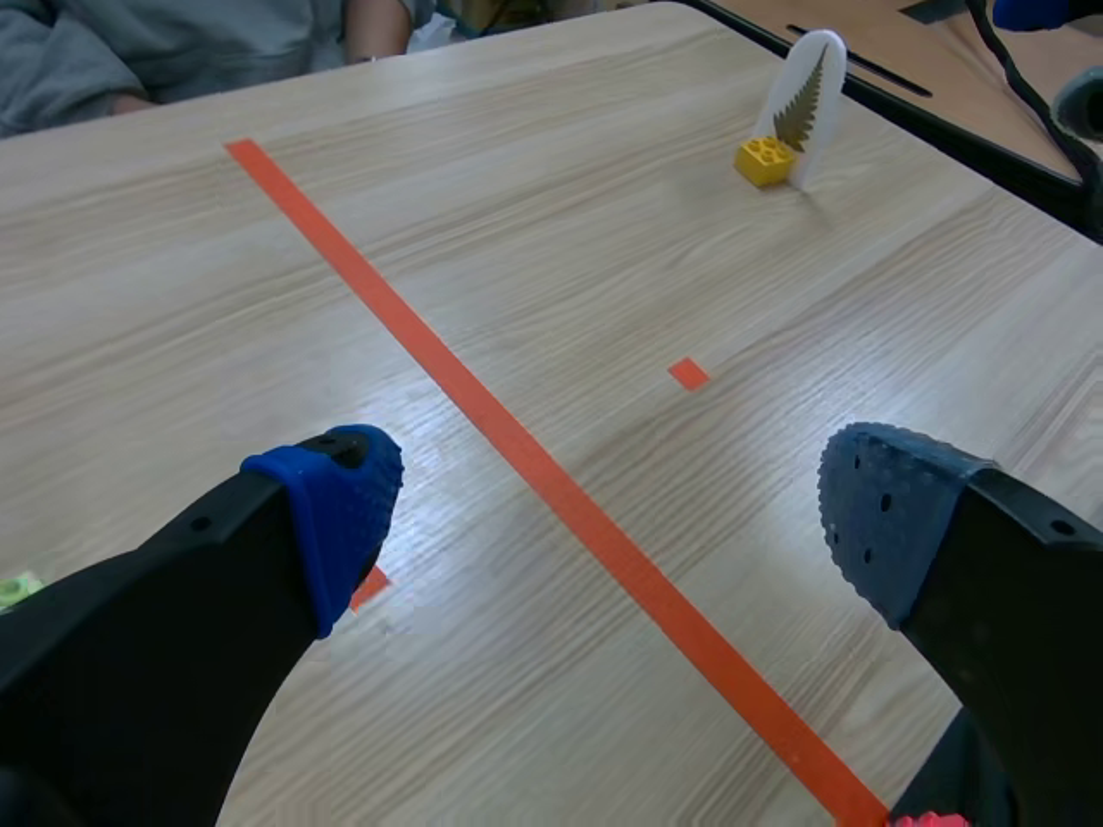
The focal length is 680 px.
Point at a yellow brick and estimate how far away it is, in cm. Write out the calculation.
Location: (767, 159)
Opposite edges: (743, 145), (787, 178)
Span in the image = √((787 − 743)² + (178 − 145)²) = 55 px
Real span ≈ 4.4 cm
Distance from the camera = focal length × real span / span in the image = 680 × 4.4 / 55 = 54.4 cm
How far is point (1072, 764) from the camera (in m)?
0.074
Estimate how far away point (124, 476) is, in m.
0.300
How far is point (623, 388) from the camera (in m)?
0.378
